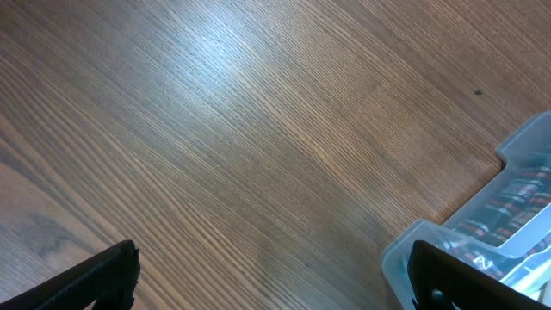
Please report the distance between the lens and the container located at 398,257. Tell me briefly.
The range from the camera to the container located at 398,257 is 29.3 cm.
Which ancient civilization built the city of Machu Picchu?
The Inca built Machu Picchu.
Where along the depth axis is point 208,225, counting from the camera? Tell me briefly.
The estimated depth of point 208,225 from the camera is 29.2 cm.
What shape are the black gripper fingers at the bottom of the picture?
They are long and narrow, with blunt ends.
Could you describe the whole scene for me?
A brown wood-grain surface fills most of the view, with a patch of light reflecting near the top. A clear, bluish plastic container with a plaid pattern showing through it sits at the right edge. Two black gripper fingers reach in from the bottom corners.
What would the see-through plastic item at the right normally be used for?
It would normally be used for holding or storing things.
